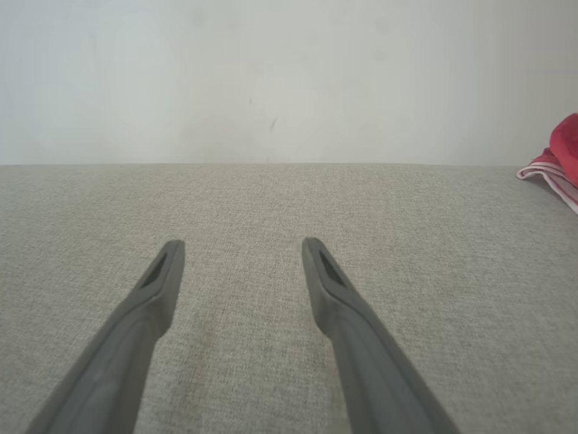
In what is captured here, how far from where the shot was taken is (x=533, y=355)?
0.398 ft

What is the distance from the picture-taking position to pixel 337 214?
21.1cm

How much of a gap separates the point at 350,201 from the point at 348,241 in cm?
5.4

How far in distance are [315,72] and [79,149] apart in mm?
434

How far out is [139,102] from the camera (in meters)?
0.454

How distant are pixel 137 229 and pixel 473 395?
7.91 inches

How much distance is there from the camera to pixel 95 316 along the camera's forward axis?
130 millimetres

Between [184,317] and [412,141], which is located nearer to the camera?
[184,317]

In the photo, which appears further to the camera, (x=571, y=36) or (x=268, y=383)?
(x=571, y=36)

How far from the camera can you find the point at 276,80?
1.390 ft

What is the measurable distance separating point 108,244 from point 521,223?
26.9 centimetres

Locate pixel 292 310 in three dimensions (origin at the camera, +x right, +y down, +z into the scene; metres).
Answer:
(0.002, 0.044, 0.138)

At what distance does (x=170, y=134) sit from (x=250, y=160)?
0.141m

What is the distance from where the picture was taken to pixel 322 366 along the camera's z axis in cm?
11.5

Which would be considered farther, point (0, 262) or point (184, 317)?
point (0, 262)

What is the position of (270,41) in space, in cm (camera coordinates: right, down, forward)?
(-2.5, -23.0, 40.0)

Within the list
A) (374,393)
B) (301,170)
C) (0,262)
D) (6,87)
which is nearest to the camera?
(374,393)

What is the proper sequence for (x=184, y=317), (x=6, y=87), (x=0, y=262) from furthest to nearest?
(x=6, y=87), (x=0, y=262), (x=184, y=317)

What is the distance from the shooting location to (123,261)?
164 mm

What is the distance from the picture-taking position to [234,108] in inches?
17.63

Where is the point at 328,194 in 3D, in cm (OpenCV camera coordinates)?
(3.1, -1.8, 24.1)

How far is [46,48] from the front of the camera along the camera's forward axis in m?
0.424

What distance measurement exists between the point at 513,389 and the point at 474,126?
404 mm
